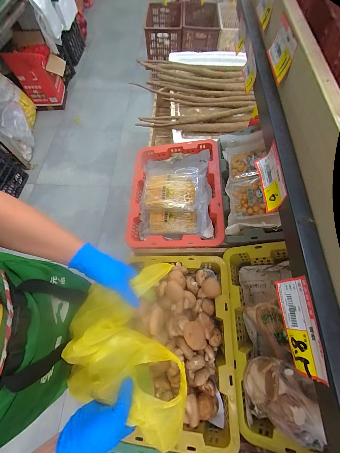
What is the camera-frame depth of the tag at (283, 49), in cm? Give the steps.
Opposite edges: (283, 13), (276, 84)
Real size parallel to the image plane ≈ 8.1 cm
Apparent size = √((283 - 276)² + (84 - 13)²) = 71 px
Focal length ≈ 190 px
Depth = focal length × real size / apparent size = 190 × 8.1 / 71 = 21.7 cm
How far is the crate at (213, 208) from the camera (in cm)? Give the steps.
Opposite edges: (174, 143), (174, 248)
Real size parallel to the image plane ≈ 34.7 cm
Apparent size = 248 - 143 = 105 px
Depth = focal length × real size / apparent size = 190 × 34.7 / 105 = 62.8 cm
